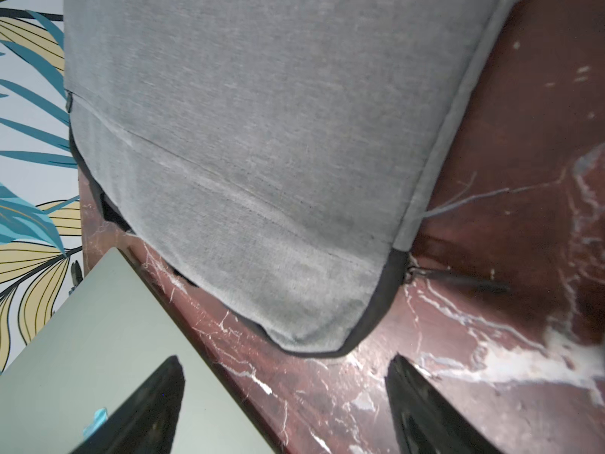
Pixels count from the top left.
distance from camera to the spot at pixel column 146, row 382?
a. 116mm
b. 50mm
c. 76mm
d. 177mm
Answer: c. 76mm
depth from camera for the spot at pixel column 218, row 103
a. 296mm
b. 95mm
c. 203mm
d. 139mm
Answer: d. 139mm
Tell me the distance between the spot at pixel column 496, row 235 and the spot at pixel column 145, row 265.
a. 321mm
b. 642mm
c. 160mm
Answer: a. 321mm
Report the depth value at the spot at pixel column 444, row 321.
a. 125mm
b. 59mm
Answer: a. 125mm
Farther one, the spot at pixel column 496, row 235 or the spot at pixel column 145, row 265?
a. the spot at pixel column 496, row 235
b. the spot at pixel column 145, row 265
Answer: b. the spot at pixel column 145, row 265
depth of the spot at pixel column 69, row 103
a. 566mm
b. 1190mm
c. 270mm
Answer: c. 270mm
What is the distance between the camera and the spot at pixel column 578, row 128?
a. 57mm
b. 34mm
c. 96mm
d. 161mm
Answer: c. 96mm
